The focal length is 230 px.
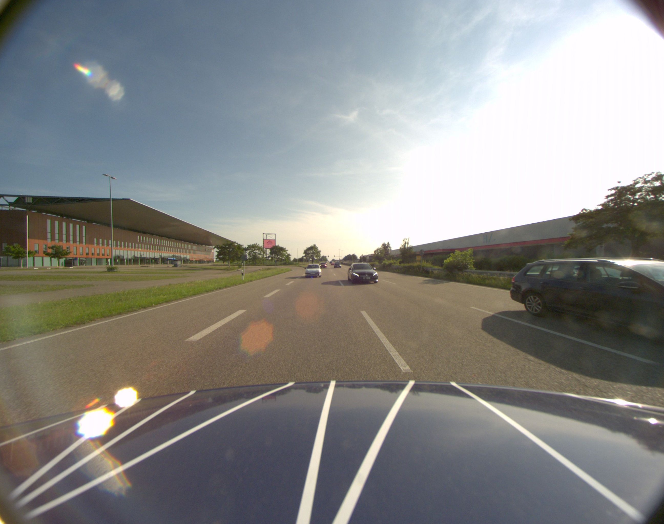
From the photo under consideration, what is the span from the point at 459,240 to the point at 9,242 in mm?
131447

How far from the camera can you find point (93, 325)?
6.78 metres

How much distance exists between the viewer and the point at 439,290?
1236cm

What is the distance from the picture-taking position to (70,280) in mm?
28839

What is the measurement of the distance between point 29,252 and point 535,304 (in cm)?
9529

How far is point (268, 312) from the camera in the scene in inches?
320

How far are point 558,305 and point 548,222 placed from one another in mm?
51471

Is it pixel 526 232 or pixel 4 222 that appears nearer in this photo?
pixel 526 232

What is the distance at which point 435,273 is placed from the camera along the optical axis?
21084 millimetres

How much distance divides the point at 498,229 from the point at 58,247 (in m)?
116

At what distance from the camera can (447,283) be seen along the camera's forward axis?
15.7 m

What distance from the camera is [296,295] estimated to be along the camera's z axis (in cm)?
1188

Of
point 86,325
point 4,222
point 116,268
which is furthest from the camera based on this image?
point 4,222

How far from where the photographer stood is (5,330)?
5.62 metres

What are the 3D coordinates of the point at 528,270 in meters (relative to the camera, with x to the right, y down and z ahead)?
(5.34, 0.16, 6.38)

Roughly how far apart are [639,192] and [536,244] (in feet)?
78.0

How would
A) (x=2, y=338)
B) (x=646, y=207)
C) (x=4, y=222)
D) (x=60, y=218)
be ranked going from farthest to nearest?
(x=60, y=218) > (x=4, y=222) > (x=646, y=207) > (x=2, y=338)

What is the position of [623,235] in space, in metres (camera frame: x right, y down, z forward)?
(28.77, -2.89, 23.11)

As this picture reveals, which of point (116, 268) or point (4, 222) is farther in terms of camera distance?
point (4, 222)

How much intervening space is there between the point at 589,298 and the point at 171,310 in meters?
12.0

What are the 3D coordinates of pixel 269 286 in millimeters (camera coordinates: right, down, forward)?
(-4562, 1592, 16632)

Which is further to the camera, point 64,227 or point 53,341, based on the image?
point 64,227

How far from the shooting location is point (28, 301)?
15186mm
